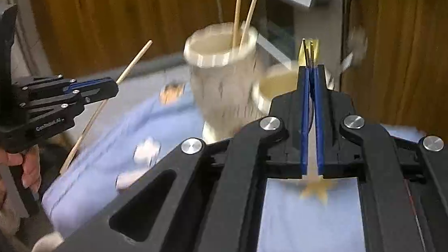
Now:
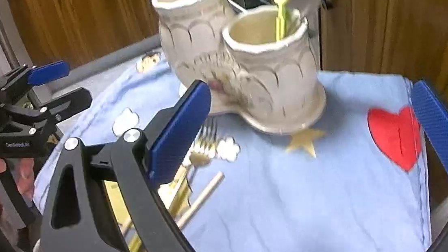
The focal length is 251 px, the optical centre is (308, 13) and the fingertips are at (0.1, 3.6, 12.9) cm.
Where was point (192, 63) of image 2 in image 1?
[221, 113]
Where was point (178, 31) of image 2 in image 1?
[209, 82]
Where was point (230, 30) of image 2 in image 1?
[259, 88]
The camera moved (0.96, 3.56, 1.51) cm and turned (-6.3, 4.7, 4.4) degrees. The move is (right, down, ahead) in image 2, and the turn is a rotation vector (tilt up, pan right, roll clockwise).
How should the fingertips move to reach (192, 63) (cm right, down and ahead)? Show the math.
Match in image 1: (221, 113)
Lens distortion: too large to triangulate
Depth by eye: about 22.2 cm
Right of the camera: about -11.3 cm
Down from the camera: about 4.8 cm
From the fingertips = (right, down, depth) - fingertips = (-11.3, 4.8, 22.2) - (0.1, 3.6, 12.9) = (-11.4, 1.2, 9.3) cm
Is that point where the fingertips would close? no
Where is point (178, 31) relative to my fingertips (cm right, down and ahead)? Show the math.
Match in image 1: (209, 82)
Lens distortion: too large to triangulate
Depth by eye: about 21.3 cm
Right of the camera: about -12.2 cm
Down from the camera: about 1.7 cm
From the fingertips = (right, down, depth) - fingertips = (-12.2, 1.7, 21.3) - (0.1, 3.6, 12.9) = (-12.3, -1.9, 8.4) cm
Is that point where the fingertips would close? no
